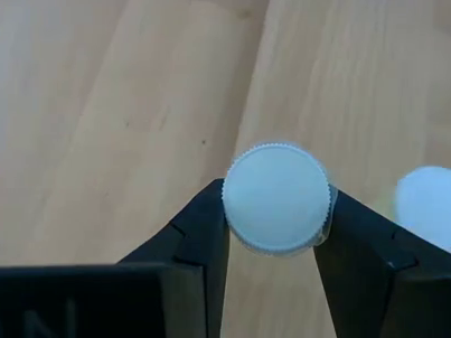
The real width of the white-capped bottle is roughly 2.8 cm.
